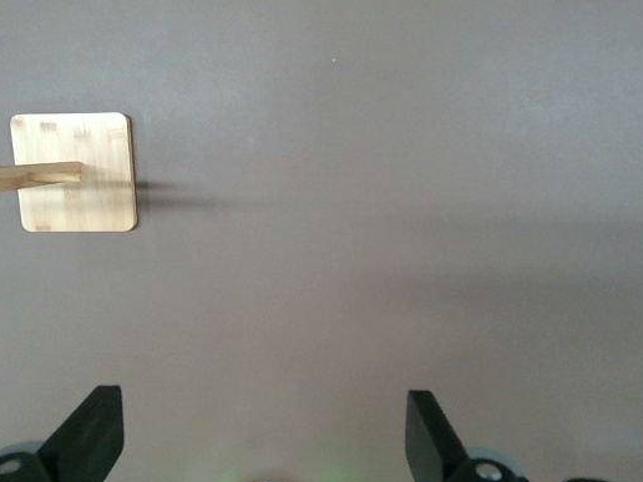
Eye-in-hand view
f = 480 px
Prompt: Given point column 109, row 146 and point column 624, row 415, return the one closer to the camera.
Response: point column 109, row 146

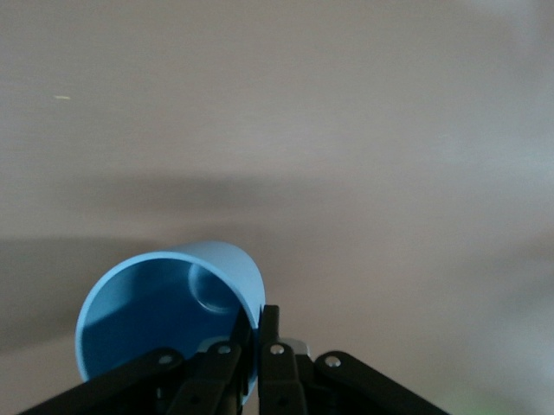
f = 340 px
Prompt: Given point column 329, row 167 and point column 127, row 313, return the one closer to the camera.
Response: point column 127, row 313

